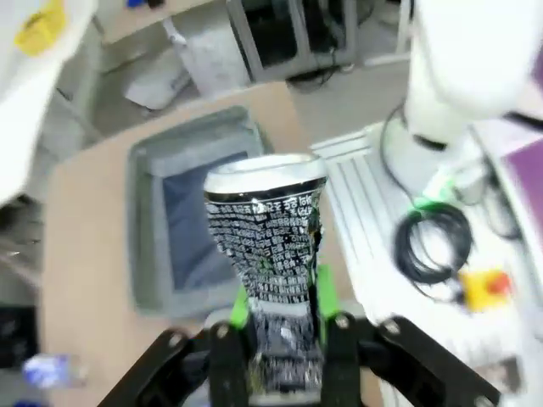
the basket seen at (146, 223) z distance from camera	47.5 centimetres
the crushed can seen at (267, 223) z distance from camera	10.6 centimetres
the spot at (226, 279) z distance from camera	43.4 centimetres
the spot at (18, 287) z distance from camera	156.4 centimetres
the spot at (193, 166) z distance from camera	51.8 centimetres
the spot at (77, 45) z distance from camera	104.6 centimetres
